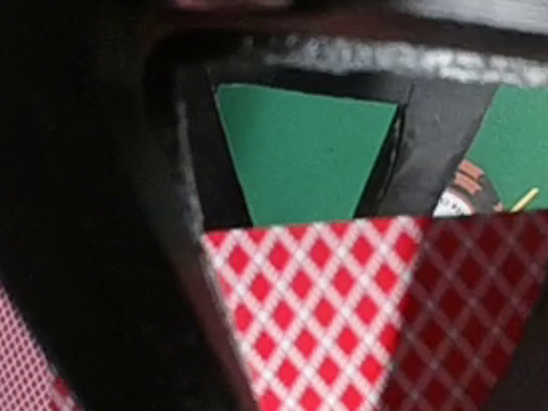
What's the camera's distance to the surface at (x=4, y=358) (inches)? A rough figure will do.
9

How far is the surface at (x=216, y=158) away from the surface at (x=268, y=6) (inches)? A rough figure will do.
3

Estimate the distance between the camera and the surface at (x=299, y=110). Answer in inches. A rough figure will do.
9

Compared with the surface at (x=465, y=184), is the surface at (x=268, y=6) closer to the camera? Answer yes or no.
Yes.

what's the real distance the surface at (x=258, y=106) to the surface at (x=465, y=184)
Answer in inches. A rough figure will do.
3

